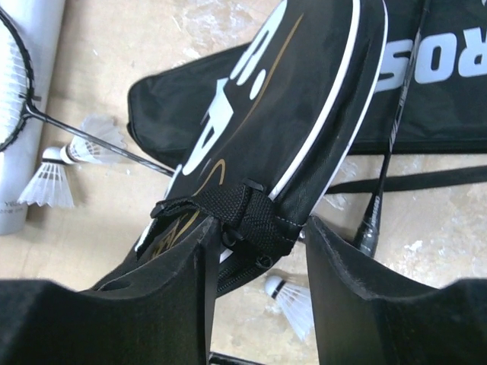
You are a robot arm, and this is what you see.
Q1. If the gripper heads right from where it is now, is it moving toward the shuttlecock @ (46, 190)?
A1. no

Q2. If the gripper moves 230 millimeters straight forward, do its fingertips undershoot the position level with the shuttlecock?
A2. no

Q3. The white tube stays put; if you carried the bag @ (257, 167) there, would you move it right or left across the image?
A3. left

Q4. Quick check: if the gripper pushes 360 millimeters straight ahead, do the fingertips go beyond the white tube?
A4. yes

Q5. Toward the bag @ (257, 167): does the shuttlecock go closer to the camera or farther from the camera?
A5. closer

